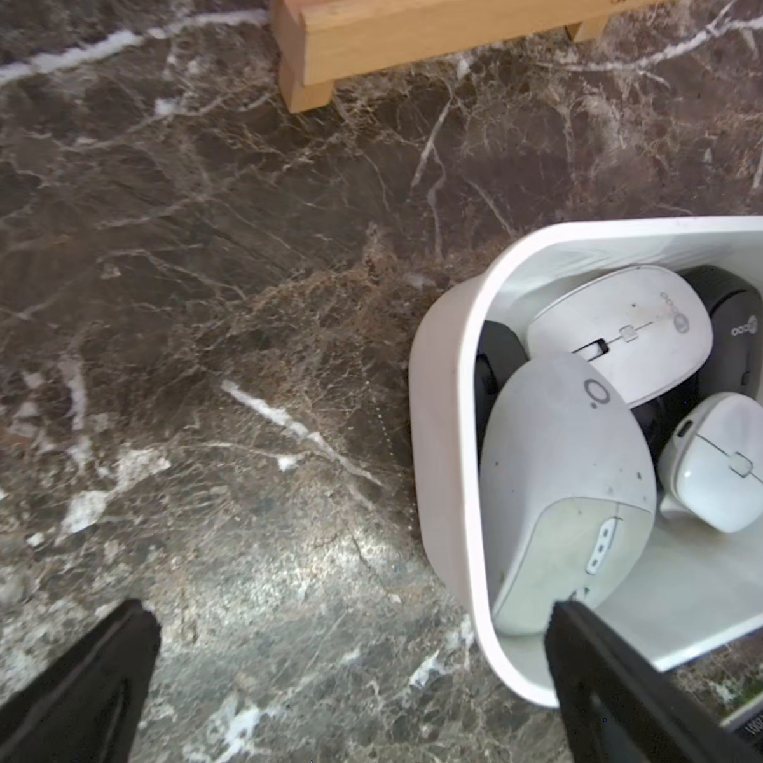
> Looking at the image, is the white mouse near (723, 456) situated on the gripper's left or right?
Right for the white mouse near (723, 456).
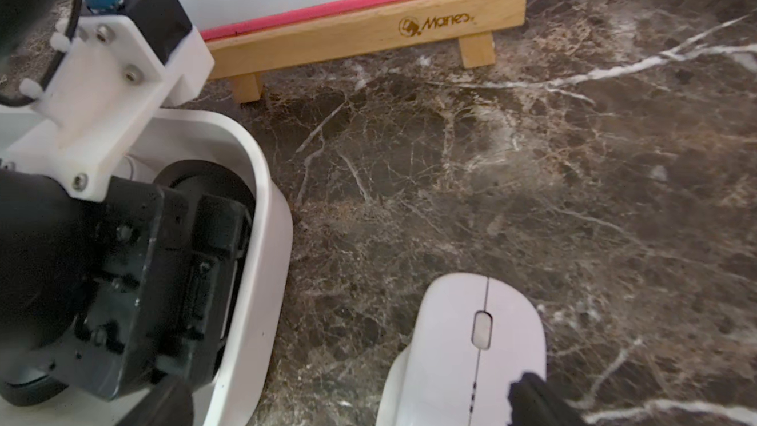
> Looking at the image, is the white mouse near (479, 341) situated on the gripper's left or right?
Right for the white mouse near (479, 341).
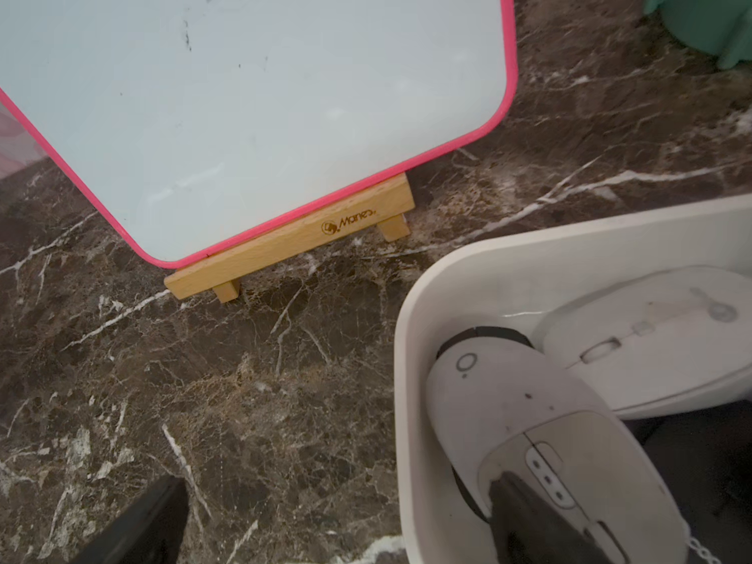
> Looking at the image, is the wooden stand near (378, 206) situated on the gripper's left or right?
Right for the wooden stand near (378, 206).
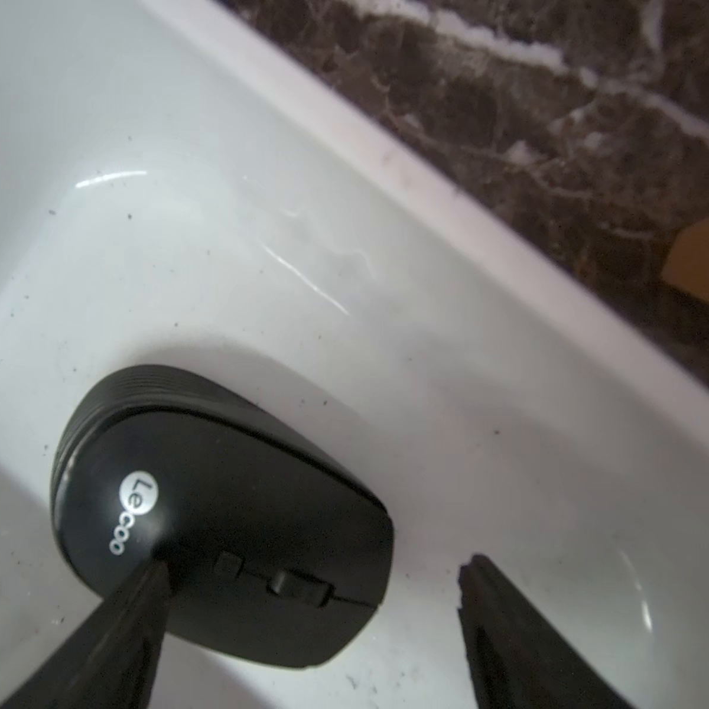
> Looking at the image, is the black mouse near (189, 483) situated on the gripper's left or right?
Left for the black mouse near (189, 483).
